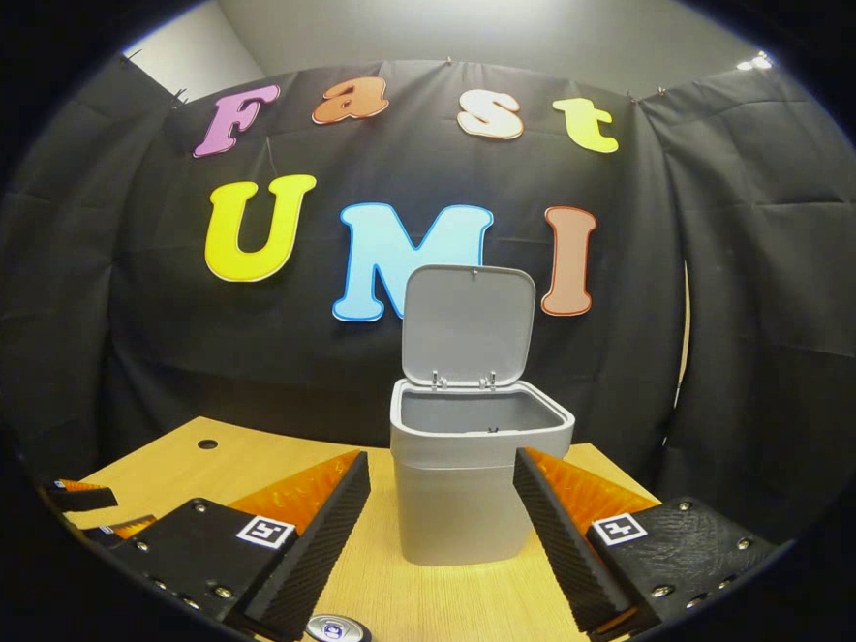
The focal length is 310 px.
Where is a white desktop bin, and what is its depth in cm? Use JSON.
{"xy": [470, 413], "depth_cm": 46.6}
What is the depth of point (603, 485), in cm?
9.5
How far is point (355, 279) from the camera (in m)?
0.648
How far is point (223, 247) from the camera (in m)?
0.605
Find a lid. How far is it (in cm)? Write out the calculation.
Position in the image: (470, 302)
Endpoints: (403, 322), (530, 329)
Span in pixels = √((530 - 403)² + (329 - 322)²) = 127 px
Real span ≈ 19.2 cm
Distance from the camera = focal length · real span / span in pixels = 310 · 19.2 / 127 = 46.9 cm
